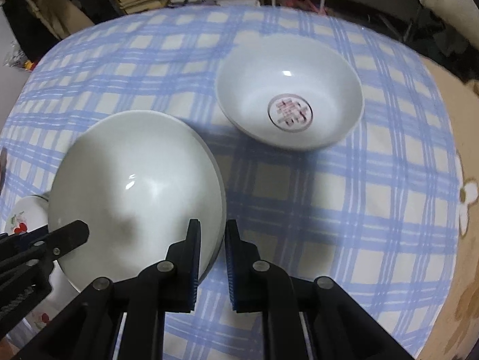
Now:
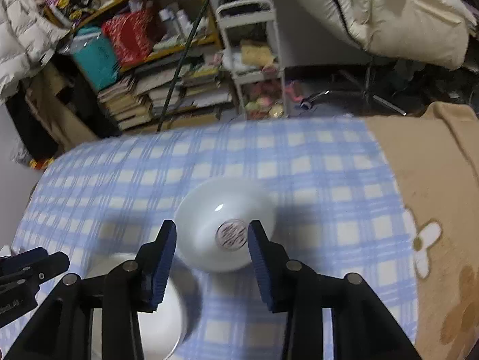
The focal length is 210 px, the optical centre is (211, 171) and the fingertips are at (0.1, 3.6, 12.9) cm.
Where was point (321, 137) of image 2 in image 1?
[383, 47]
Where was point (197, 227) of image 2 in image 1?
[244, 93]
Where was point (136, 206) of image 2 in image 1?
[153, 72]
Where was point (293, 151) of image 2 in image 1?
[354, 47]
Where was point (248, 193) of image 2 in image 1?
[318, 62]
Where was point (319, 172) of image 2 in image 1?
[385, 76]
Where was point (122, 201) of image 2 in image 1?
[134, 67]
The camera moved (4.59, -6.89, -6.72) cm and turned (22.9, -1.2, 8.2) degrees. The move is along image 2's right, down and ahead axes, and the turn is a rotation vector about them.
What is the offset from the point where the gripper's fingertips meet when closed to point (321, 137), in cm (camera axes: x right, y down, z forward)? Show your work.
In image 1: (383, 47)
Lens distortion: too large to triangulate
Estimated depth ≈ 30.5 cm
Right of the camera ≈ 17.9 cm
Down from the camera ≈ -5.6 cm
From the fingertips = (right, down, depth) − fingertips = (17.9, -5.6, 30.5) − (0.1, 3.6, 12.9) = (17.8, -9.2, 17.6) cm
Between the fingers? no
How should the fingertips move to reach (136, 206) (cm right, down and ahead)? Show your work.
In image 1: (153, 72)
Lens distortion: too large to triangulate
Estimated depth ≈ 32.7 cm
Right of the camera ≈ -12.3 cm
Down from the camera ≈ 5.7 cm
From the fingertips = (right, down, depth) − fingertips = (-12.3, 5.7, 32.7) − (0.1, 3.6, 12.9) = (-12.4, 2.1, 19.8) cm
Between the fingers? no
